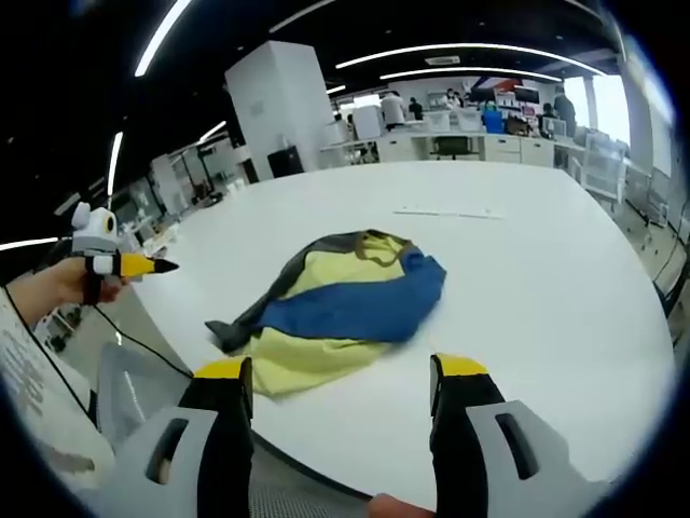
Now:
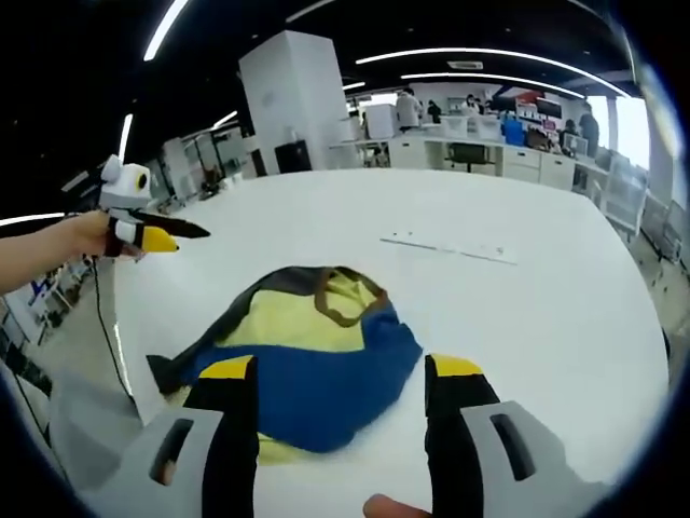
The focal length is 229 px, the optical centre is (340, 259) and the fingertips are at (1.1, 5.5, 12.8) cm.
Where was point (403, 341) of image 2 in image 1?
[431, 266]
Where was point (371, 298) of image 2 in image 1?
[399, 247]
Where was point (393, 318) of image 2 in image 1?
[419, 254]
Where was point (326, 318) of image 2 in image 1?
[369, 262]
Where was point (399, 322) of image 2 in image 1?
[424, 256]
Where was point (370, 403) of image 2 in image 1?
[417, 307]
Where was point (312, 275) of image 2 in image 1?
[349, 238]
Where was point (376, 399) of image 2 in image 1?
[421, 304]
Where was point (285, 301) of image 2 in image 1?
[333, 256]
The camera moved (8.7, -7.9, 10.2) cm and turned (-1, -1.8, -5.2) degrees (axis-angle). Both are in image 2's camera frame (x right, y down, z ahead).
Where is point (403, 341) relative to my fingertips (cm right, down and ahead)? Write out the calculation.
In image 1: (431, 266)
Lens distortion: too large to triangulate
Depth by eye ≈ 25.6 cm
Right of the camera ≈ 7.6 cm
Down from the camera ≈ 9.9 cm
From the fingertips = (right, down, depth) − fingertips = (7.6, 9.9, 25.6) − (1.1, 5.5, 12.8) = (6.5, 4.4, 12.8) cm
If I closed now, would that point be between the fingertips? no
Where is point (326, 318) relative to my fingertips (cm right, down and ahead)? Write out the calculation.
In image 1: (369, 262)
Lens distortion: small
Without the rotation = (369, 262) rotated by (1, 1.8, 5.2) degrees = (376, 261)
Shift in y = 261 − 318 = -57 px
Pixels from centre = 261 − 259 = 2 px
Depth = (focal length × move down − pixels from centre × move ahead) / shift = (229 × (-7.9) − 2 × 10.2) / (-57) = (-1809.1 − 20.4) / (-57) = -1829.5 / (-57) = 32.1 cm
Right of the camera ≈ -2.1 cm
Down from the camera ≈ 8.5 cm
From the fingertips = (right, down, depth) − fingertips = (-2.1, 8.5, 32.1) − (1.1, 5.5, 12.8) = (-3.2, 3.0, 19.3) cm
If I closed now, would that point be between the fingertips? no
